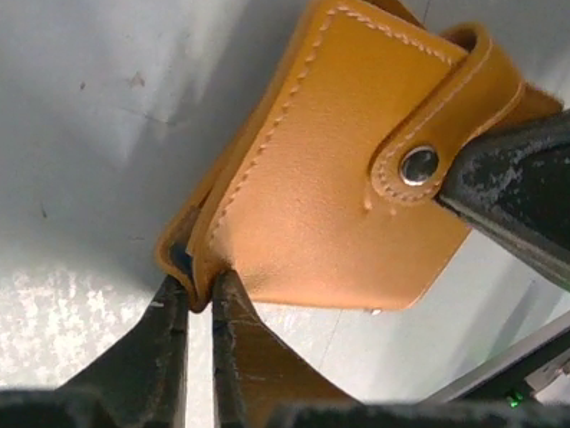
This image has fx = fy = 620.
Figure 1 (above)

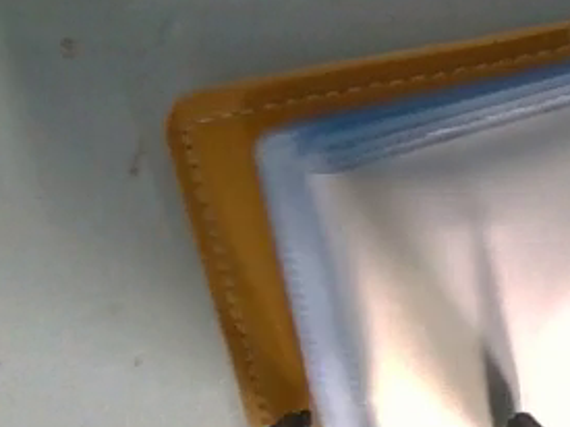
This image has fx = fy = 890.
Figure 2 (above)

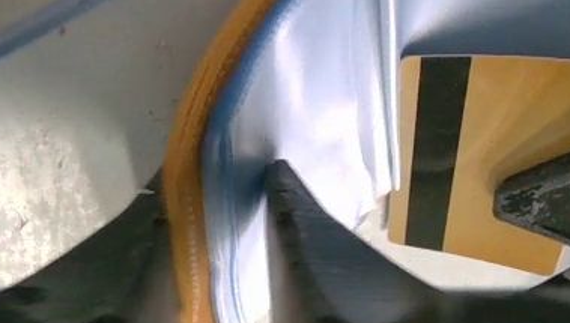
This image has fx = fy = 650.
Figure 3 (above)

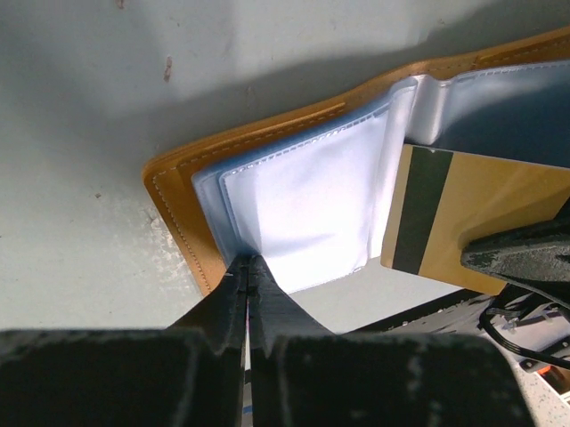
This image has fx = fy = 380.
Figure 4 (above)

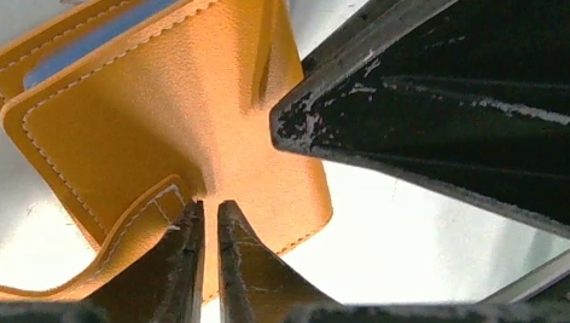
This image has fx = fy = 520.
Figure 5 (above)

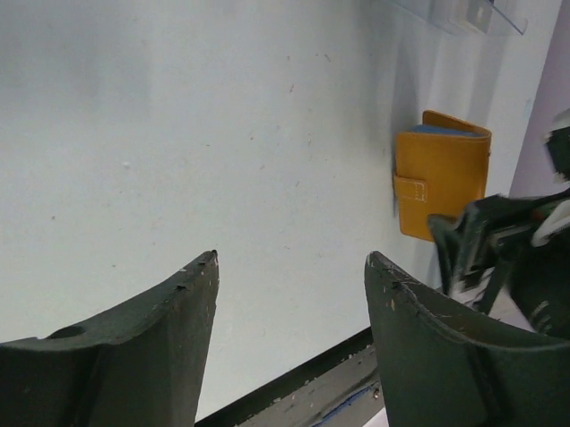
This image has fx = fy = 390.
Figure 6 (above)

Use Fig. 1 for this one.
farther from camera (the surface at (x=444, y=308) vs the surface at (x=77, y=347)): the surface at (x=444, y=308)
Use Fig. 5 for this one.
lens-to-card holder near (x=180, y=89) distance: 12cm
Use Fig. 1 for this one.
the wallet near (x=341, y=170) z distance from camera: 14cm
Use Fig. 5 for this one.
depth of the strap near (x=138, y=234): 14cm
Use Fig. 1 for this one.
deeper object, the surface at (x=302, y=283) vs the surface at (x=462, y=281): the surface at (x=462, y=281)
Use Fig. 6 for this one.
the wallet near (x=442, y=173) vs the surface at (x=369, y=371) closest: the wallet near (x=442, y=173)
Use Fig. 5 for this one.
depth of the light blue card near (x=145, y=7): 12cm
